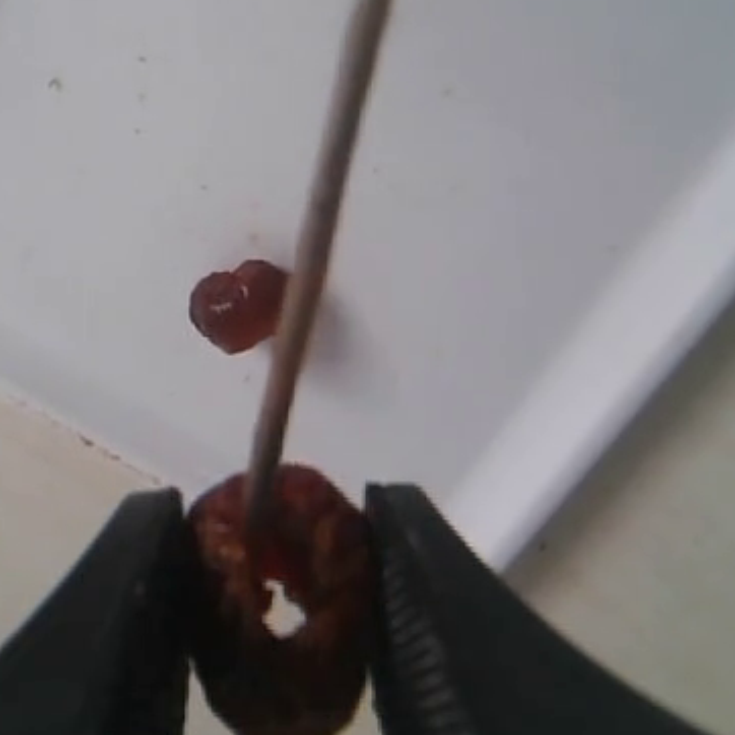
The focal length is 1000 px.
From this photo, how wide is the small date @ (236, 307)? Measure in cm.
I'd put it at 2.1 centimetres.
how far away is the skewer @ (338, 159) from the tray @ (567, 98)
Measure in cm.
About 4.9 centimetres apart.
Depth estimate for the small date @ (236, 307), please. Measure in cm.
I'd estimate 22.6 centimetres.
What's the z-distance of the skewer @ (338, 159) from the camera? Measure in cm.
Looks like 22.0 centimetres.
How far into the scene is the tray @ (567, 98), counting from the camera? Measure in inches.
About 8.0 inches.
